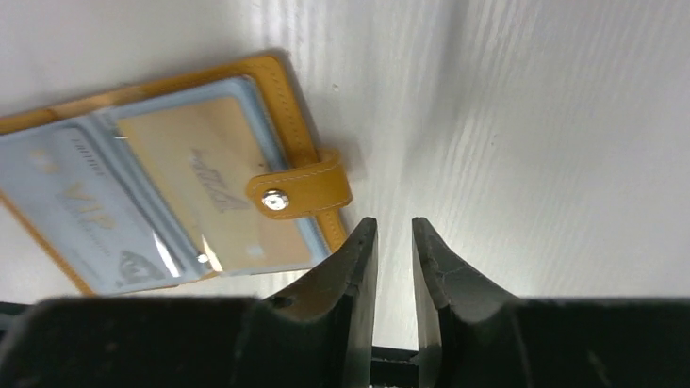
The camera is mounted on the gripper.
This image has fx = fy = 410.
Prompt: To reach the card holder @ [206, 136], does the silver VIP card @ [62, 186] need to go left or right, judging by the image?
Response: right

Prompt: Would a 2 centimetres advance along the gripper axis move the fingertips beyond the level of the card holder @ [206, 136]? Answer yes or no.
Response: no

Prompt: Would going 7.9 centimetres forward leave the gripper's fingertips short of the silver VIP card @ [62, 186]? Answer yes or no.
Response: no

